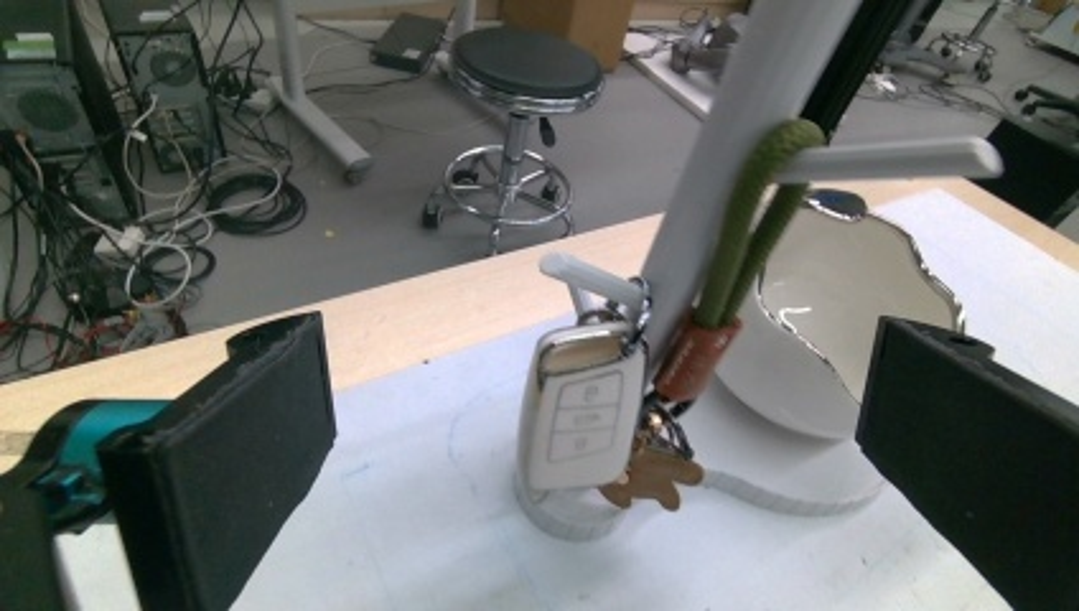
<question>The white egg-shaped bowl is how far from the camera?
(A) 6.0 inches (B) 2.8 inches (C) 12.6 inches (D) 26.8 inches</question>
<answer>(C) 12.6 inches</answer>
<question>Would the white car key fob go between two walls 0.8 inches apart?
(A) Yes (B) No</question>
<answer>(B) No</answer>
<question>How far off is the white car key fob from whoever took this picture?
(A) 6.7 inches (B) 3.5 inches</question>
<answer>(A) 6.7 inches</answer>
